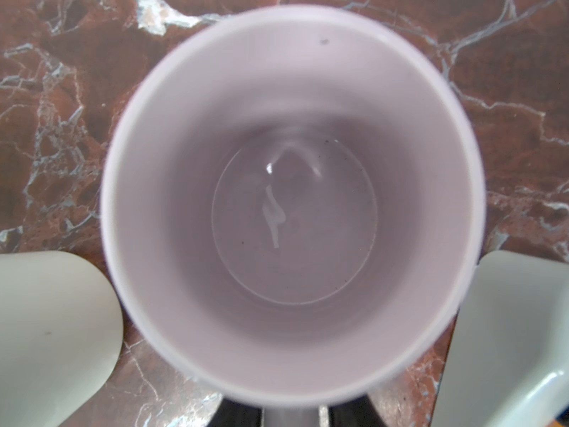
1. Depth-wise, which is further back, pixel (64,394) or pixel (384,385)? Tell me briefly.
Depth comparison of pixel (64,394) and pixel (384,385): the farther is pixel (384,385).
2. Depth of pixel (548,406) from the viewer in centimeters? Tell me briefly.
Looking through the camera, pixel (548,406) is about 9 cm away.
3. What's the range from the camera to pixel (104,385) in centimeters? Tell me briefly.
Seen from the camera, pixel (104,385) lies at a depth of 14 cm.
